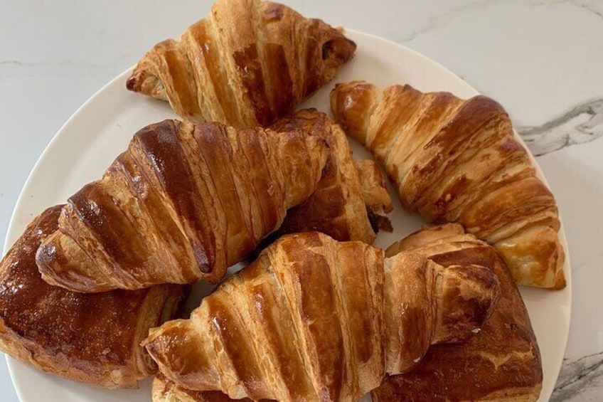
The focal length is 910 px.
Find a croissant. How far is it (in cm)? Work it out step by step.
Pixel: (322, 320)
Endpoints: (148, 351), (495, 289)
Apparent size = √((495 − 148)² + (351 − 289)²) = 352 px
Physical size ≈ 15.5 cm
Depth = focal length × physical size ÷ apparent size = 910 × 15.5 ÷ 352 = 40.1 cm
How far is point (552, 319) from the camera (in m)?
0.470
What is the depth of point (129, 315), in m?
0.438
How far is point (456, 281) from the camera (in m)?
0.410
